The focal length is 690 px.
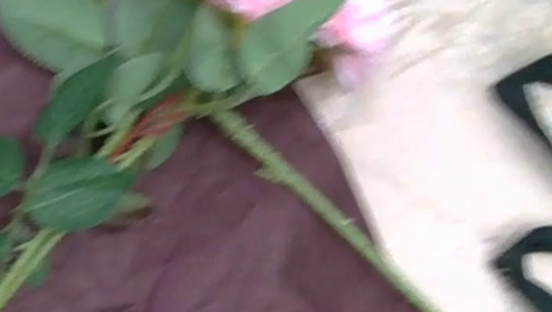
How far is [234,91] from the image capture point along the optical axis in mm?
303

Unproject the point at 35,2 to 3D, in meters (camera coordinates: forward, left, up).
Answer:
(0.291, 0.104, 0.067)

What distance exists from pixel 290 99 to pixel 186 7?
86 mm

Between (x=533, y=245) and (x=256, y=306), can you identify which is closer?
(x=256, y=306)

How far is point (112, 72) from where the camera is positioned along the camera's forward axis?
0.936 ft

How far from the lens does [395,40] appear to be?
1.299 ft

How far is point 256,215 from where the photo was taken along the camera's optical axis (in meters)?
0.331

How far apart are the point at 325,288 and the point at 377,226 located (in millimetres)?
48

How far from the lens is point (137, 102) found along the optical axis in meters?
0.280

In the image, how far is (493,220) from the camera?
15.58 inches

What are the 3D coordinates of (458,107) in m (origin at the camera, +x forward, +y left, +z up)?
(0.403, -0.098, 0.025)

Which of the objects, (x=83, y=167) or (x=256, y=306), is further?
(x=256, y=306)

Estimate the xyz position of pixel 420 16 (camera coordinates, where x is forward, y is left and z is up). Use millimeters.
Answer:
(406, -77, 75)

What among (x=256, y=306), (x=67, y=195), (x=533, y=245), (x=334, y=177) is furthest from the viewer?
(x=533, y=245)

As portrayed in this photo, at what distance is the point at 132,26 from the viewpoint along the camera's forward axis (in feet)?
0.969

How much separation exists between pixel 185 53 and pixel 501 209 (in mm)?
210

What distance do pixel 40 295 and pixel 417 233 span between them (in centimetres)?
19.8

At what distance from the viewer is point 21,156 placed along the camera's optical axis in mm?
271

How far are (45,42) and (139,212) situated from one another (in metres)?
0.087

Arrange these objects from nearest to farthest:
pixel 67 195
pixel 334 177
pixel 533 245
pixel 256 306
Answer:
pixel 67 195, pixel 256 306, pixel 334 177, pixel 533 245

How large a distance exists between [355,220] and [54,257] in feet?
0.495

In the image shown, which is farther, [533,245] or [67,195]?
[533,245]

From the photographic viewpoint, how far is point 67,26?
0.296m
